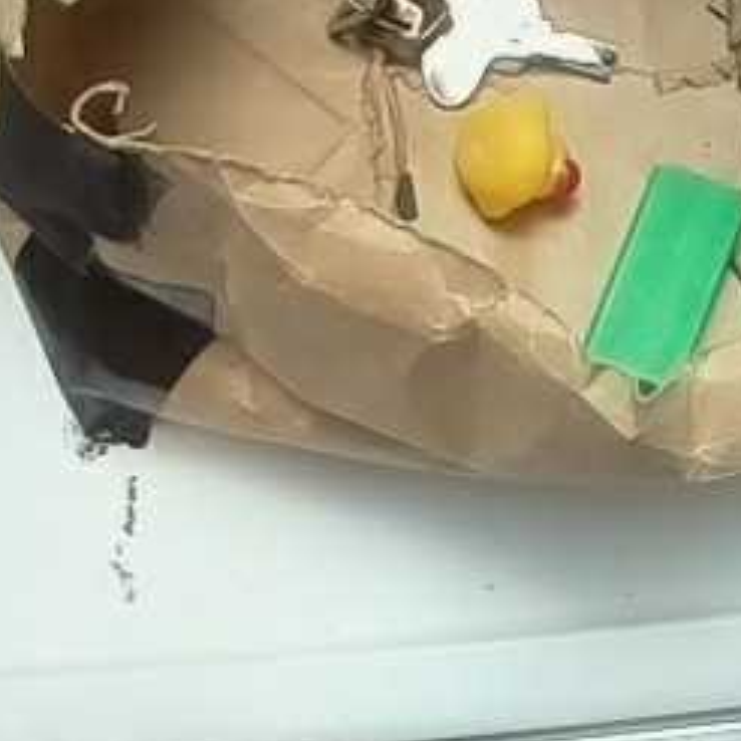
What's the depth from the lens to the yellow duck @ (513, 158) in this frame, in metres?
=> 0.271 m.
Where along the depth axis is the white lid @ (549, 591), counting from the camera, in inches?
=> 11.1 in.
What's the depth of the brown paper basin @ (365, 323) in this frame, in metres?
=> 0.190 m.
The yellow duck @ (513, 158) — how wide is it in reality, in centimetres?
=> 2.9 cm.
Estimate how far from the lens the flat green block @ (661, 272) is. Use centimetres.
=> 27.6 cm.
